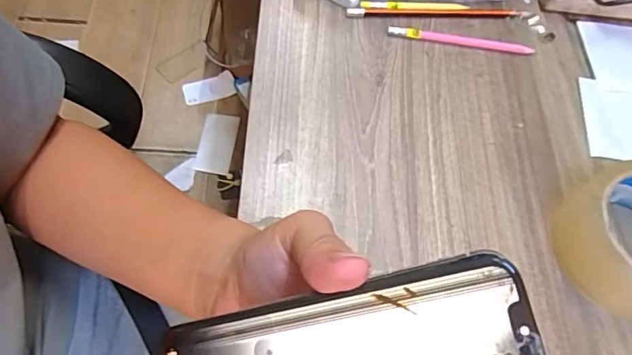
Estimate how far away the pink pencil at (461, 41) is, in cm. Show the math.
Edges: (388, 30), (534, 52)
Actual size across the view ~ 13.2 cm
Apparent size = sqrt((534 - 388)**2 + (52 - 30)**2) = 148 px
Focal length ~ 520 px
Depth = focal length * actual size / apparent size = 520 * 13.2 / 148 = 46.4 cm
